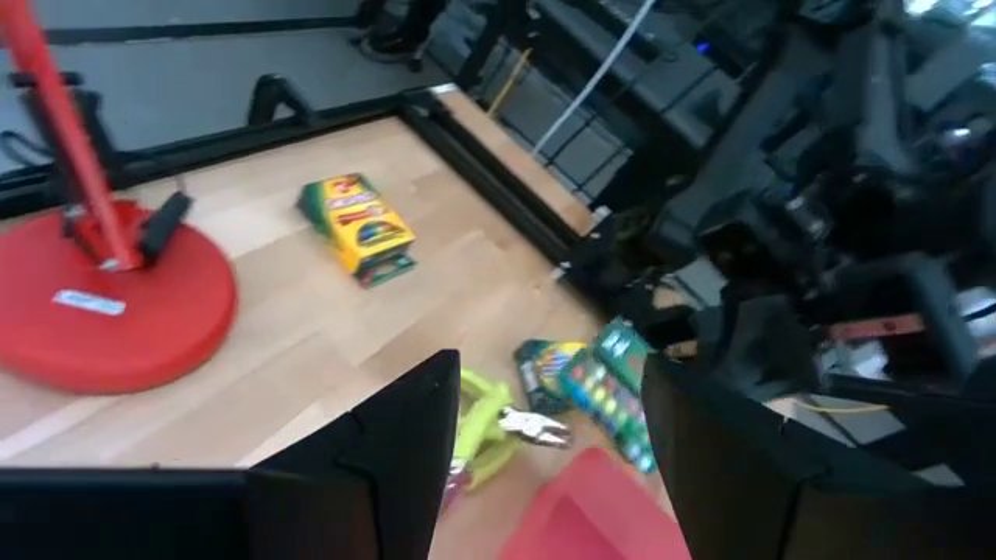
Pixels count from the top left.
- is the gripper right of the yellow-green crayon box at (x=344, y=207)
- Yes.
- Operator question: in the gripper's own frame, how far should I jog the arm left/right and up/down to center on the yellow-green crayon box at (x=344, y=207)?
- 6.6in left, 1.7in down.
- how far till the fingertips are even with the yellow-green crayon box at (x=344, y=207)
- 15.6in.
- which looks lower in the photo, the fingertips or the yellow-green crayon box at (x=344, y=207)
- The fingertips.
